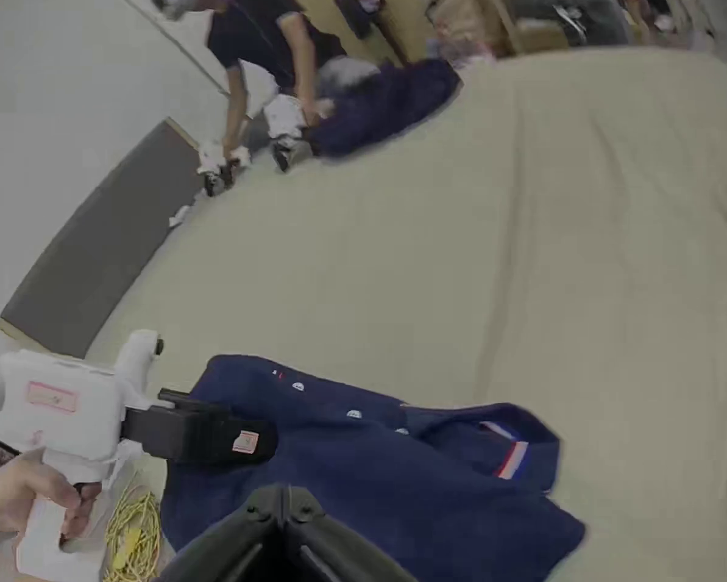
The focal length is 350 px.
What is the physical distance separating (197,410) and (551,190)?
482 mm

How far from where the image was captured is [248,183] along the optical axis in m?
1.114

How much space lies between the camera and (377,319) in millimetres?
426

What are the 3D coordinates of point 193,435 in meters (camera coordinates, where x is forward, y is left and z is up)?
(0.202, 0.114, -0.098)

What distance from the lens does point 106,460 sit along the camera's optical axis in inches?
6.59

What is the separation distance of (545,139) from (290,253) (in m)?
0.493

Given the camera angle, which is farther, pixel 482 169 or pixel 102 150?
pixel 102 150

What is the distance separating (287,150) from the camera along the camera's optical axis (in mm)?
996

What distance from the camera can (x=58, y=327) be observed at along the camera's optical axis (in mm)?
935

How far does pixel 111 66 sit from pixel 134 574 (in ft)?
7.244

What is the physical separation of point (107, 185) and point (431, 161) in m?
1.267

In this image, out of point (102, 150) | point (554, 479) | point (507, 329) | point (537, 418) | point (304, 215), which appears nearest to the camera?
point (554, 479)

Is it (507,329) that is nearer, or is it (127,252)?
(507,329)

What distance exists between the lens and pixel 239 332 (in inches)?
21.86

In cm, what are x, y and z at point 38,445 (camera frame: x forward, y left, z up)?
(14.2, 21.5, -9.9)

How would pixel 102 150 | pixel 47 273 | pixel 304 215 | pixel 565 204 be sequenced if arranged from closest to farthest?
1. pixel 565 204
2. pixel 304 215
3. pixel 47 273
4. pixel 102 150

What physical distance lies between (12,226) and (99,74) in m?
0.832

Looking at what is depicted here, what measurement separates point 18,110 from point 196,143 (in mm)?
872

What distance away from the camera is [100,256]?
1.092 metres

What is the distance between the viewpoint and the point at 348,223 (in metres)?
0.605

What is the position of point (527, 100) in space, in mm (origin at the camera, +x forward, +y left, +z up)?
(599, -345, 381)

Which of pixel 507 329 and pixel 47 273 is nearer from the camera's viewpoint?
pixel 507 329

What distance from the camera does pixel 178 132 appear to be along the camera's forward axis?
1.390 metres
